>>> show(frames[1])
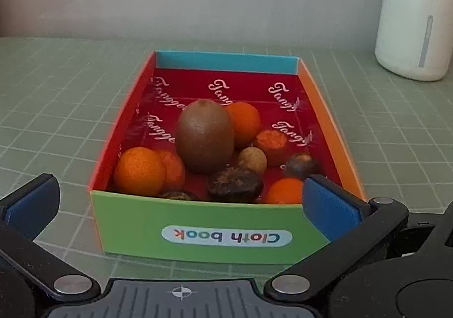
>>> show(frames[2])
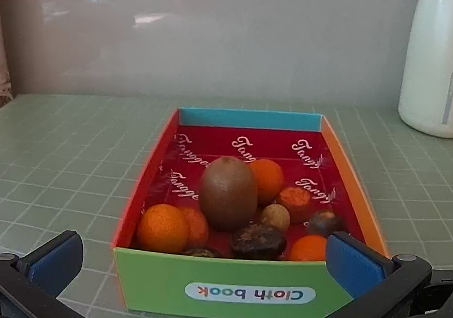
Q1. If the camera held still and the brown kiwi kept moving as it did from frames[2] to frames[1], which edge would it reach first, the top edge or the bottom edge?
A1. the top edge

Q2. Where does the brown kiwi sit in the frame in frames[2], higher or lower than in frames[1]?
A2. lower

